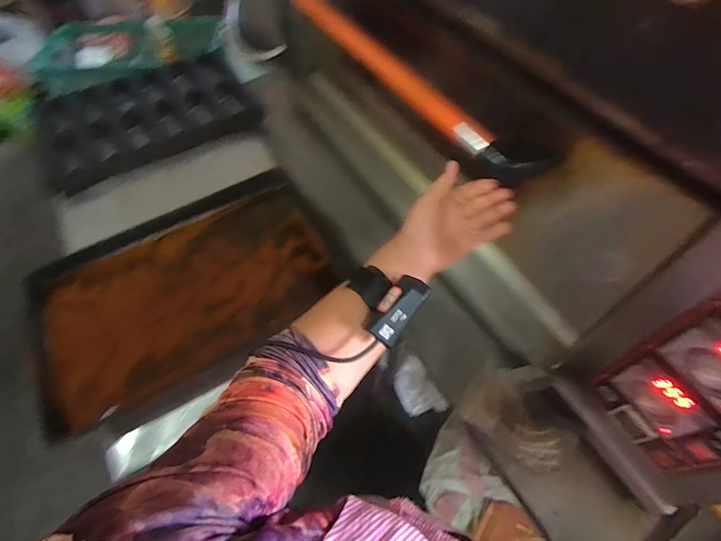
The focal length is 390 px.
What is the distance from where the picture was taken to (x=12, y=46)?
2.053 m

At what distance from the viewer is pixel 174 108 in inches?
46.66

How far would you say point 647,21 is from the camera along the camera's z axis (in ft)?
1.013

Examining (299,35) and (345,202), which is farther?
(299,35)

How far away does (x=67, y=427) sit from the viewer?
68.1cm

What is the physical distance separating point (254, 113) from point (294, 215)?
486 millimetres

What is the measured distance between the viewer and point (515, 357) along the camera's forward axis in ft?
2.470

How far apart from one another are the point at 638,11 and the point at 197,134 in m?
1.104

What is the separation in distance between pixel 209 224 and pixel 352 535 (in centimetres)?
79.5

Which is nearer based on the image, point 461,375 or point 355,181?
point 461,375

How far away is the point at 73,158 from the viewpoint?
1.026 metres

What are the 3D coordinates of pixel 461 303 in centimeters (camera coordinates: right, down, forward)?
(21.2, 6.9, 82.1)

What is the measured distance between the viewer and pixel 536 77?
43.9 cm

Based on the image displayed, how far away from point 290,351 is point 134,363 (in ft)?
1.741

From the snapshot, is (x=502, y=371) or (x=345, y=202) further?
(x=345, y=202)

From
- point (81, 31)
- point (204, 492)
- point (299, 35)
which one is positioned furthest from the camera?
point (81, 31)

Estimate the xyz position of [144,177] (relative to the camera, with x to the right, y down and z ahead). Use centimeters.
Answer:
(-59.8, -25.7, 108.7)

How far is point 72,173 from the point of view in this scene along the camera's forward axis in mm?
1001

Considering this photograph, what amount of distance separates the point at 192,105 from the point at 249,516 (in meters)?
1.285

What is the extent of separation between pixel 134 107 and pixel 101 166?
0.812 feet

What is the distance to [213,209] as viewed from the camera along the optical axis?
0.955 m

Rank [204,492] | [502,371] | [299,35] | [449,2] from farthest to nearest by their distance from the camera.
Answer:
[299,35]
[502,371]
[449,2]
[204,492]

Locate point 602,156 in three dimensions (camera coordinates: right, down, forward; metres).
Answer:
(0.264, -0.124, 0.427)
